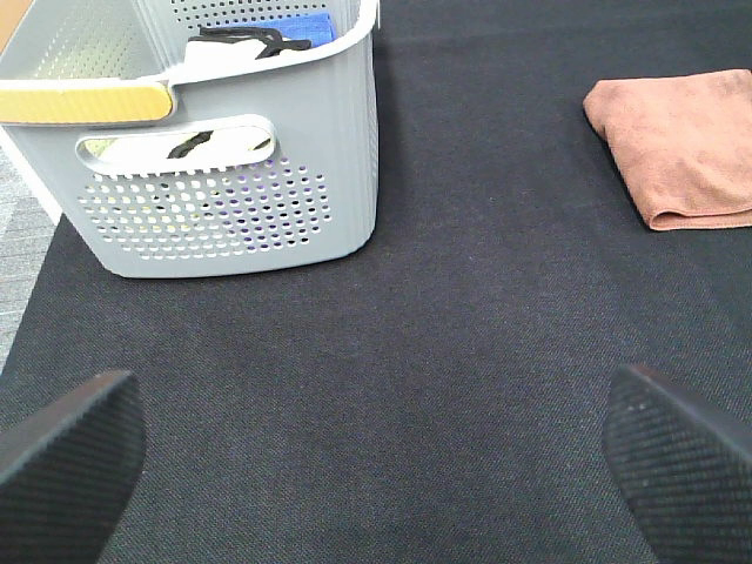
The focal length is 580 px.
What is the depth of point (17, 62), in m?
0.381
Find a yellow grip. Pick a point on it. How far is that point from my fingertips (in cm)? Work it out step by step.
Where the fingertips would meet: pixel (373, 408), depth ~ 12.1 cm
Yellow grip: pixel (88, 100), depth ~ 32.0 cm
Ahead = object depth - fingertip depth = 32.0 - 12.1 = 19.9 cm
Right of the fingertips ~ -15.6 cm
Down from the fingertips ~ -11.7 cm
Total distance = sqrt(ahead**2 + right**2 + down**2) = sqrt(19.9**2 + (-15.6)**2 + (-11.7)**2) = 27.9 cm
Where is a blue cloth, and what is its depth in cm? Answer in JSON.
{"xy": [293, 26], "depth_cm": 62.6}
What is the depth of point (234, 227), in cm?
42.0
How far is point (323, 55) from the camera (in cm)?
31.7
